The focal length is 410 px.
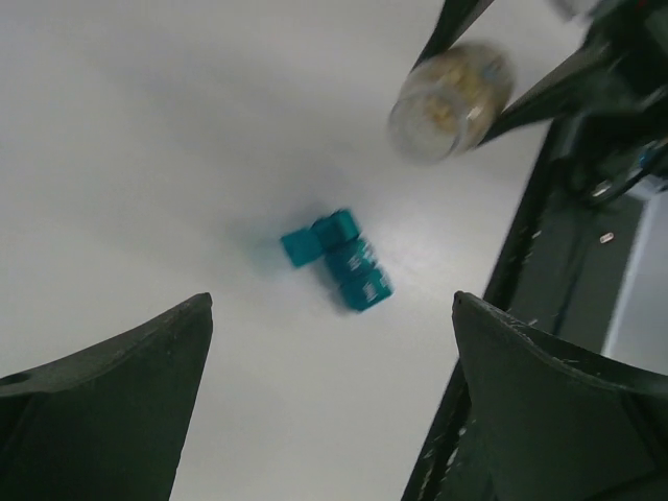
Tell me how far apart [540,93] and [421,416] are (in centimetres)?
29.0

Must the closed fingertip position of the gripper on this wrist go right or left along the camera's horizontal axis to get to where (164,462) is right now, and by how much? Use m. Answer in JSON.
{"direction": "left", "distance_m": 0.044}

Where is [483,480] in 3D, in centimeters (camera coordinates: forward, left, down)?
(37.7, -13.6, 21.2)

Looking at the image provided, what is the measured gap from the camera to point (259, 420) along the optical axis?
341 mm

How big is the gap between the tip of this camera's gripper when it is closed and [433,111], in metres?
0.109

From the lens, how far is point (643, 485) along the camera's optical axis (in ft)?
0.199

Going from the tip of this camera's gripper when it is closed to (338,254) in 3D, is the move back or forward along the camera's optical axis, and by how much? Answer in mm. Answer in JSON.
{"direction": "forward", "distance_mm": 202}

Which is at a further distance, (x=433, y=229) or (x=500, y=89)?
(x=433, y=229)

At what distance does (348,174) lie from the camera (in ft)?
1.266

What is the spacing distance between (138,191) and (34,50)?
5.61 inches

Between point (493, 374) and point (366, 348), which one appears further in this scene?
point (366, 348)

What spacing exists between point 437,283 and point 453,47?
226 millimetres

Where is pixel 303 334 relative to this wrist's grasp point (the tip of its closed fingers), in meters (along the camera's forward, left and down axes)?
(0.209, 0.028, 0.053)

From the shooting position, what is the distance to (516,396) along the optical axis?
96 mm

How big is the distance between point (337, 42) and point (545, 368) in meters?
0.396

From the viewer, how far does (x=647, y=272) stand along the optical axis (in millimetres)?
452

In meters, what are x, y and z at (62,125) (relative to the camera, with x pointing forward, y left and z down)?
(0.332, 0.227, -0.105)

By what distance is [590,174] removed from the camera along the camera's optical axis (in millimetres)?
443

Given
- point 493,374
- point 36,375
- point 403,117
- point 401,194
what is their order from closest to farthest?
point 36,375, point 493,374, point 403,117, point 401,194

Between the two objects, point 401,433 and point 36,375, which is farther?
point 401,433

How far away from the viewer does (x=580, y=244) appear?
17.13 inches

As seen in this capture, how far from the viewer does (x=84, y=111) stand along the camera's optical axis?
0.338m

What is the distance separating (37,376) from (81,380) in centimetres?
1.1

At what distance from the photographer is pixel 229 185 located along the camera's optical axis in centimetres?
35.9

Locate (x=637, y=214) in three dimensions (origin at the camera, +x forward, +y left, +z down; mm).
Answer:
(459, -340, -45)

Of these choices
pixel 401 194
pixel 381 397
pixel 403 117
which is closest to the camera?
pixel 403 117

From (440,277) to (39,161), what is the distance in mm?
362
